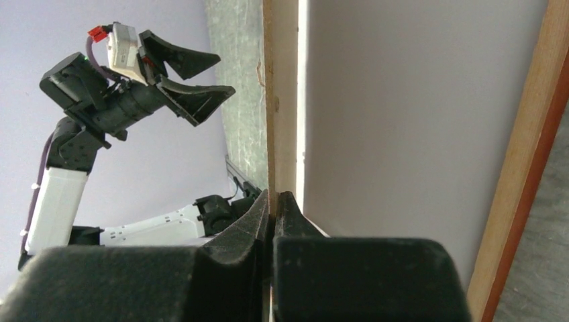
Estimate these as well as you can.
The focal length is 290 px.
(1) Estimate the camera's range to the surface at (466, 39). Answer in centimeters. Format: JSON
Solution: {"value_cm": 19.8}
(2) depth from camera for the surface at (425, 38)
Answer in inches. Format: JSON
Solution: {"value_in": 8.9}
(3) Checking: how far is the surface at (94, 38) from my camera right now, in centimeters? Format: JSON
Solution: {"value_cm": 36.5}
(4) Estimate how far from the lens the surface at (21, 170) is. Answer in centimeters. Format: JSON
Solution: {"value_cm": 74.3}
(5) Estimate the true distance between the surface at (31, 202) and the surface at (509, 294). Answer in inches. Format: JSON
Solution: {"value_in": 24.3}
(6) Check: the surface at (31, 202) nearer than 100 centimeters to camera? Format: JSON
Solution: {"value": true}
